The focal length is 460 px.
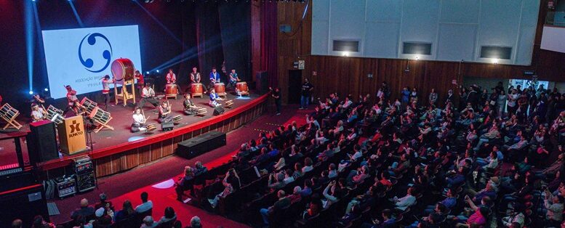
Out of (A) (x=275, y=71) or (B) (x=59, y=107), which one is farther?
(A) (x=275, y=71)

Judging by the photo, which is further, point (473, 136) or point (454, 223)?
point (473, 136)

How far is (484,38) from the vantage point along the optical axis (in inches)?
695

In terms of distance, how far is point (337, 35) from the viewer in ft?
65.1

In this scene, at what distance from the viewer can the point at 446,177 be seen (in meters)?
9.68

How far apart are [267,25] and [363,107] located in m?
5.57

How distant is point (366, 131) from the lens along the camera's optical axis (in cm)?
1484

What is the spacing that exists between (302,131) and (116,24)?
25.9 ft

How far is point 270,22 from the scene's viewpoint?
1903 centimetres

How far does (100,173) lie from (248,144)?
3716 millimetres

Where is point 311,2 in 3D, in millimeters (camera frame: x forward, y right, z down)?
(19719, 1237, -4745)

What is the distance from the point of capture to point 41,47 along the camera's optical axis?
45.6 ft

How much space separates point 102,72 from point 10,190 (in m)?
8.07

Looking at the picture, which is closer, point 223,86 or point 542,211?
point 542,211

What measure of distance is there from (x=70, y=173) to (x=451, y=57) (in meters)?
14.3

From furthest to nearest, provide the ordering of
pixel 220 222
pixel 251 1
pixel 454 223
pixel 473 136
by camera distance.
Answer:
pixel 251 1
pixel 473 136
pixel 220 222
pixel 454 223

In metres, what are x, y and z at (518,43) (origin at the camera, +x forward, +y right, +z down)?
(17.09, 8.71, -2.59)

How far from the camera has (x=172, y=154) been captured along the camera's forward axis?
43.9 ft

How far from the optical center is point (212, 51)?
19750mm

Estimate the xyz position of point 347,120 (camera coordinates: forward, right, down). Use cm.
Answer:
(1501, 212, 22)

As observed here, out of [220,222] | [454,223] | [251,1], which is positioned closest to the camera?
[454,223]

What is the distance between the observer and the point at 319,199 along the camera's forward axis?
837 cm

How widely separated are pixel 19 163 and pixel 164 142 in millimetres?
4248
